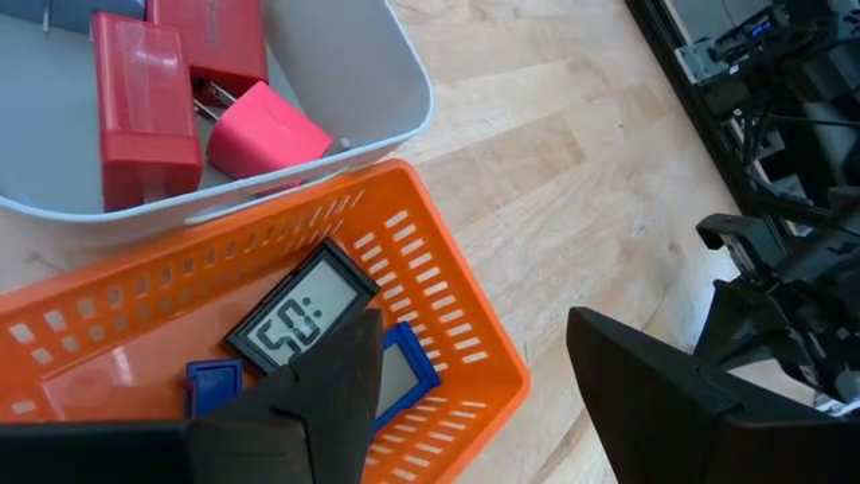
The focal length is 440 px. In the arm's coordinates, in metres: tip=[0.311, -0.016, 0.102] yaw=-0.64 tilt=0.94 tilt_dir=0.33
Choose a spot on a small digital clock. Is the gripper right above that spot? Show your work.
Small digital clock: pixel (298, 320)
Going straight down, the gripper lands at: (302, 365)
Error right in the image ≈ -0.008 m
Error up in the image ≈ 0.017 m
Image right, in the arm's axes = (cos(yaw), sin(yaw)) = (cos(-0.64), sin(-0.64)) = (0.802, -0.597)
Image up, in the arm's axes = (-sin(yaw), cos(yaw)) = (0.597, 0.802)
Move = error right * image right + error up * image up = -0.008 * (0.802, -0.597) + 0.017 * (0.597, 0.802) = (0.004, 0.018) m
New position = tip + move = (0.311, -0.016) + (0.004, 0.018) = (0.315, 0.002) m
Length of the move = sqrt(0.004^2 + 0.018^2) = 0.018 m
Lined up (within 0.02 m)? 0.018 < 0.02, so yes
